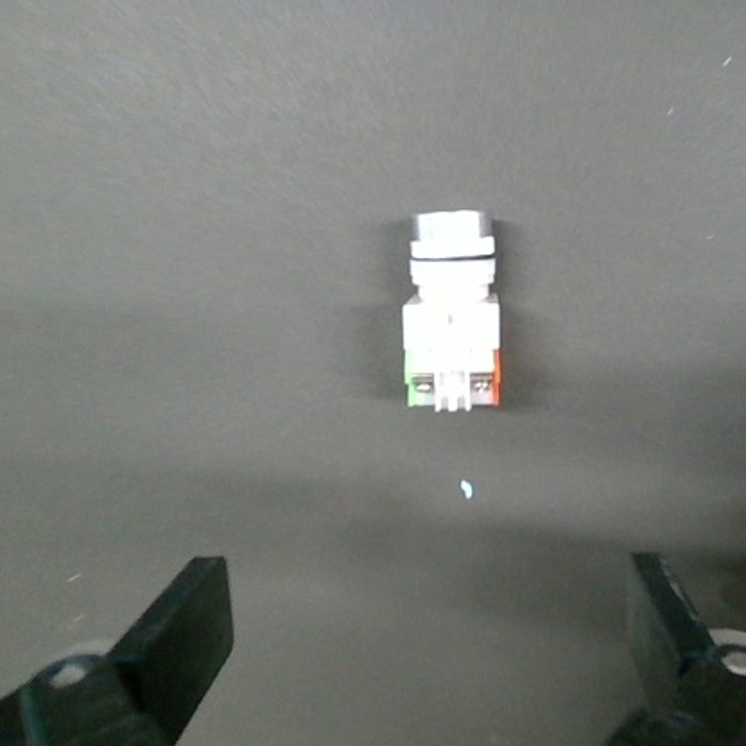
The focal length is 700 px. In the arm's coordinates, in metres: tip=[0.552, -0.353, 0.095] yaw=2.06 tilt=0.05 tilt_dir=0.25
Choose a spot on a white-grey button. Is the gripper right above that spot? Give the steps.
White-grey button: pixel (452, 311)
Spot straight below the gripper: (450, 470)
Offset right in the image ≈ 0.004 m
Offset up in the image ≈ 0.063 m
Image right, in the arm's axes = (cos(yaw), sin(yaw)) = (cos(2.06), sin(2.06)) = (-0.470, 0.883)
Image up, in the arm's axes = (-sin(yaw), cos(yaw)) = (-0.883, -0.470)
Move = offset right * image right + offset up * image up = 0.004 * (-0.470, 0.883) + 0.063 * (-0.883, -0.470) = (-0.058, -0.026) m
Target = tip + move = (0.552, -0.353) + (-0.058, -0.026) = (0.494, -0.379) m
Length of the move = sqrt((-0.058)^2 + (-0.026)^2) = 0.064 m
Lined up (within 0.02 m)? 0.064 >= 0.02, so no
